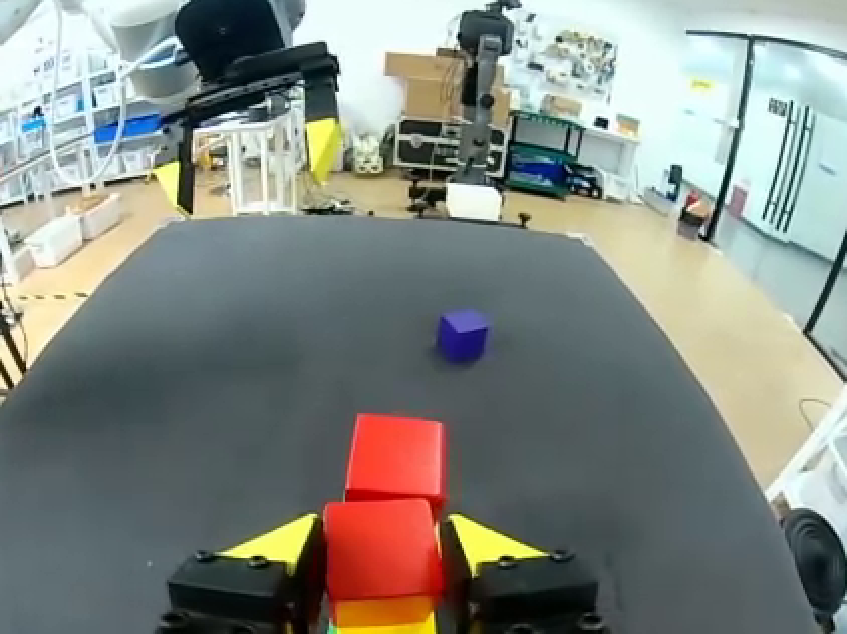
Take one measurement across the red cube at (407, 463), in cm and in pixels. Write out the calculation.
Physical span ≈ 2.9 cm
Opposite edges: (350, 454), (445, 470)
Apparent span = sqrt((445 - 350)^2 + (470 - 454)^2) = 96 px
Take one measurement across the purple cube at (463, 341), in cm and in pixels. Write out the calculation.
Physical span ≈ 4.2 cm
Opposite edges: (463, 311), (463, 362)
Apparent span = 362 - 311 = 51 px
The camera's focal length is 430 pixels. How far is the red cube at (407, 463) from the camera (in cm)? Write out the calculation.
Distance from the camera = focal length * physical span / apparent span = 430 * 2.9 / 96 = 13.0 cm
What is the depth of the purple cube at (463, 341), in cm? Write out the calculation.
Distance from the camera = focal length * physical span / apparent span = 430 * 4.2 / 51 = 35.4 cm
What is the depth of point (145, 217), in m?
2.610
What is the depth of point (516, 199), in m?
3.342
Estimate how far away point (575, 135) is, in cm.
347.4
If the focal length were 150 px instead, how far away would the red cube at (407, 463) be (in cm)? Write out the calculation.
Distance from the camera = focal length * physical span / apparent span = 150 * 2.9 / 96 = 4.5 cm
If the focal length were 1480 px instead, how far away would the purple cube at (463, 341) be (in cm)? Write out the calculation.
Distance from the camera = focal length * physical span / apparent span = 1480 * 4.2 / 51 = 121.9 cm
